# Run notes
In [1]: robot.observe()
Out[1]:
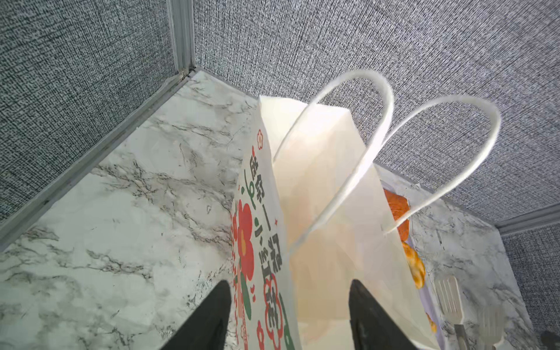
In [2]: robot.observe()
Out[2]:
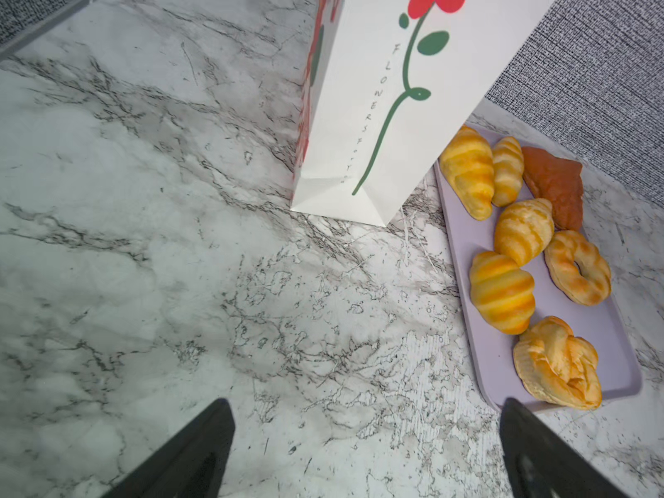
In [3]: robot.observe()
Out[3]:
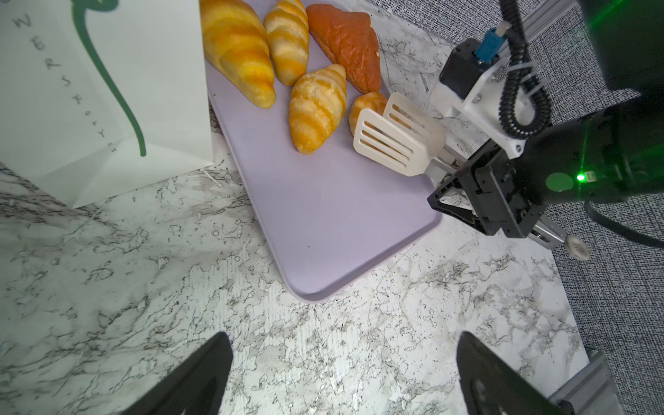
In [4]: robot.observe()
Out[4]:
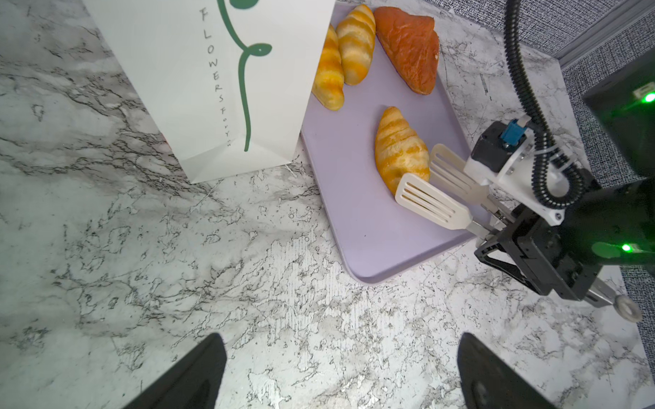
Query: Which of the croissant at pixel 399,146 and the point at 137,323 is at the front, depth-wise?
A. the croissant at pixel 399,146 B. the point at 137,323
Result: B. the point at 137,323
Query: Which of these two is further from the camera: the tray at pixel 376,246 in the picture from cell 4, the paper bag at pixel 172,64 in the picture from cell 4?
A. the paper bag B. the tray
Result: B. the tray
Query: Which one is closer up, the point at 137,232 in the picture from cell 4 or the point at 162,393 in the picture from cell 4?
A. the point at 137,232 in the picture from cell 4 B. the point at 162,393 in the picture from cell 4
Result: B. the point at 162,393 in the picture from cell 4
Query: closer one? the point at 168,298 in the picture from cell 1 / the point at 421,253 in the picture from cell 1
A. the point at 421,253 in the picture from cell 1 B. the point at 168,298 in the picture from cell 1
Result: B. the point at 168,298 in the picture from cell 1
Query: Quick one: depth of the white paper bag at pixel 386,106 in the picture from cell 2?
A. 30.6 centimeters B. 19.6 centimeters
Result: B. 19.6 centimeters
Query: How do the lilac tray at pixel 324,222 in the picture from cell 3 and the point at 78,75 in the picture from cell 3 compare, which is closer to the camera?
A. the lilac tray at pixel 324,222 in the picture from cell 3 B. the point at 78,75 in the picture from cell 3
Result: B. the point at 78,75 in the picture from cell 3
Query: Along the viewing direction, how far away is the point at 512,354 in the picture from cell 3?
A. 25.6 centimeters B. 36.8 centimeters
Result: B. 36.8 centimeters
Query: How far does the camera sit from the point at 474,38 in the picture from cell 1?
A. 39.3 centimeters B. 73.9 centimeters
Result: A. 39.3 centimeters
